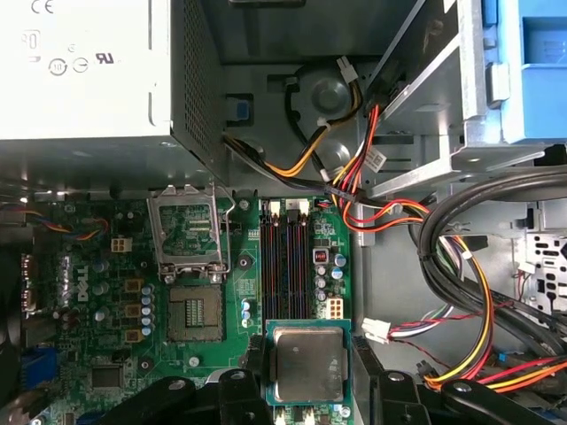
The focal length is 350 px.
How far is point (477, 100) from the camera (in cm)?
12.1
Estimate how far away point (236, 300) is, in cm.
26.3
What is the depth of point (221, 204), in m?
0.264
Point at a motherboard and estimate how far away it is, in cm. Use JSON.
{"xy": [133, 329], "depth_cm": 25.8}
